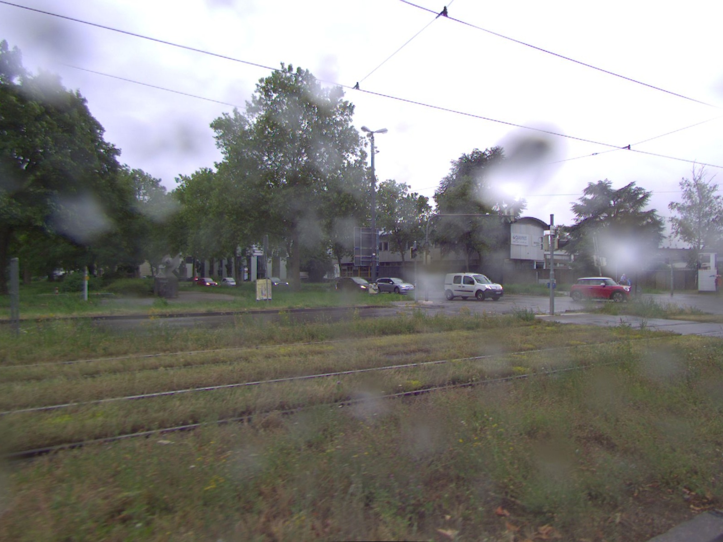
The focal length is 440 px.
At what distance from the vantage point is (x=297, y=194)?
36.1m

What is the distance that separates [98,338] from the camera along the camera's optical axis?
915cm

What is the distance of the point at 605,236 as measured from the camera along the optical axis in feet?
169

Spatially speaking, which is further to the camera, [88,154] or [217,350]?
[88,154]

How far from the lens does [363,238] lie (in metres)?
31.8

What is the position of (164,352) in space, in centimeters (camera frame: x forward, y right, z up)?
(826, -357, -142)

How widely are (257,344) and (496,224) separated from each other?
52.2 m

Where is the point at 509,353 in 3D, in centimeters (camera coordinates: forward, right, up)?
(780, 265, -142)

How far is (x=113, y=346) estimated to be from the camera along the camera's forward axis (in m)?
8.83

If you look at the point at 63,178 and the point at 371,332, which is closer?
the point at 371,332

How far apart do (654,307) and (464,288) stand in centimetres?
1355

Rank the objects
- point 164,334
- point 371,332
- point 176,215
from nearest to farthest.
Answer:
point 164,334 < point 371,332 < point 176,215

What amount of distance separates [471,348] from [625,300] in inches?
522

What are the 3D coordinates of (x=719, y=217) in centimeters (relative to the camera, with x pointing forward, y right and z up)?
(4636, 3882, 559)

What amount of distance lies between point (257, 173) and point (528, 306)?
2696 centimetres

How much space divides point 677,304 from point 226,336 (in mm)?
17065

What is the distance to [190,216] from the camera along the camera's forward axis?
1744 inches

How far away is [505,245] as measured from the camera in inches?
2371

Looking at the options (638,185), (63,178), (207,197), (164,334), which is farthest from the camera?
(638,185)

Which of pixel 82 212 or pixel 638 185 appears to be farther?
pixel 638 185

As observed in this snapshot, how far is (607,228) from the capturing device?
5150 centimetres

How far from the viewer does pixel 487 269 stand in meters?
63.1

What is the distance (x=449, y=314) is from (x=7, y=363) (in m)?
10.0
